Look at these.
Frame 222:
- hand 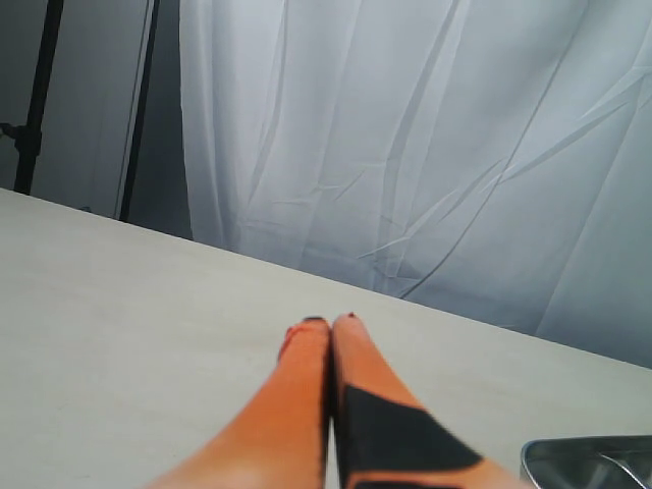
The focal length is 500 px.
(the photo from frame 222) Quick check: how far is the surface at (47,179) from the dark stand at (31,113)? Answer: 41.6 cm.
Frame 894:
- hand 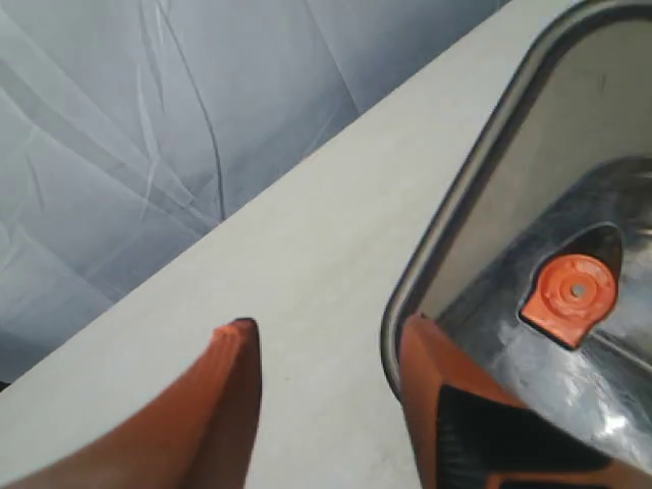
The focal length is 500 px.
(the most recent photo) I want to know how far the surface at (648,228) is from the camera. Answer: 32.3 cm.
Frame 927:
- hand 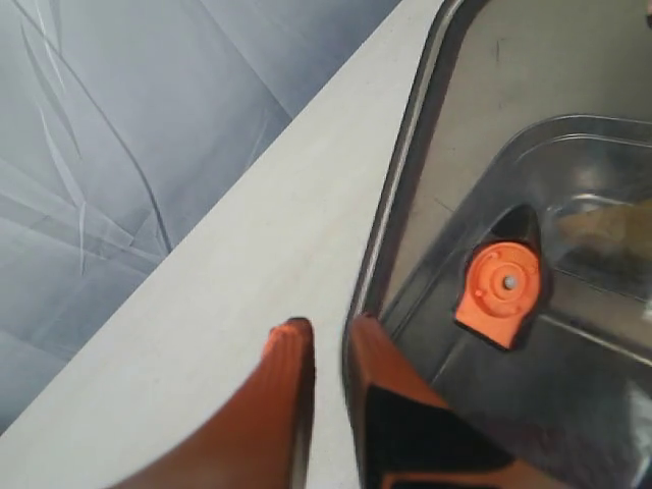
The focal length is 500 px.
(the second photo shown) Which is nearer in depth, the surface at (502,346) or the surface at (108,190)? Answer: The surface at (502,346).
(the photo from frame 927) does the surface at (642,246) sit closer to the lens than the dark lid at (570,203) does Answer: Yes.
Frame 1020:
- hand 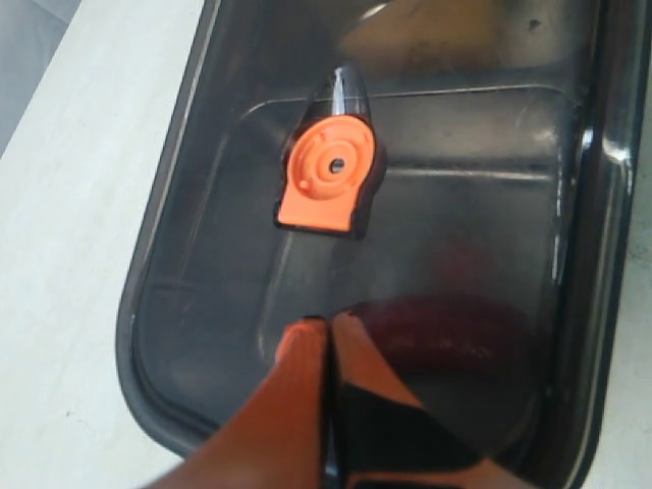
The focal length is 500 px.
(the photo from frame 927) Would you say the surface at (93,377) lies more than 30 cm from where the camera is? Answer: Yes.
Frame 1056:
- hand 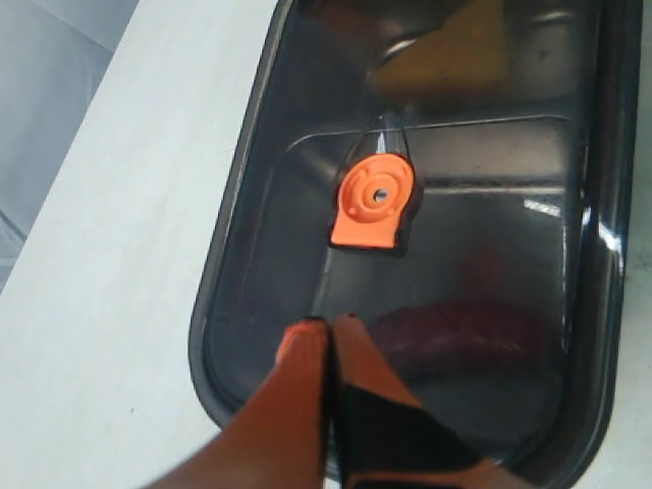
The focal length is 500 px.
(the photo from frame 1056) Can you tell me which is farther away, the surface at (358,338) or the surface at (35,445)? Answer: The surface at (35,445).
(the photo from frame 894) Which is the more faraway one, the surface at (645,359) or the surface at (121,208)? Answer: The surface at (121,208).
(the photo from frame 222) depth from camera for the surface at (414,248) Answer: 78.6 cm.
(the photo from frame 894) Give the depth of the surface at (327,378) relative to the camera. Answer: 36.8 cm.
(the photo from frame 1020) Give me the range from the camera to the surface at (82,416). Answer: 25.8 cm.
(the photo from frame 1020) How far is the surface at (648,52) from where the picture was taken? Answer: 11.8 cm.
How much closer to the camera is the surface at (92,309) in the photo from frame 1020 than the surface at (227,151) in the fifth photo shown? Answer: 5.1 cm.
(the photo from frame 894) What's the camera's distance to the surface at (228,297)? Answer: 46.8 cm.
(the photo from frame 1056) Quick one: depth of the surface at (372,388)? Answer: 8.4 cm.
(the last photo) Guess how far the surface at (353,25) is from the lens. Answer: 25.2 cm.
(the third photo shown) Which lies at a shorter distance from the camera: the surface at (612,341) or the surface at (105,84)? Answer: The surface at (612,341).
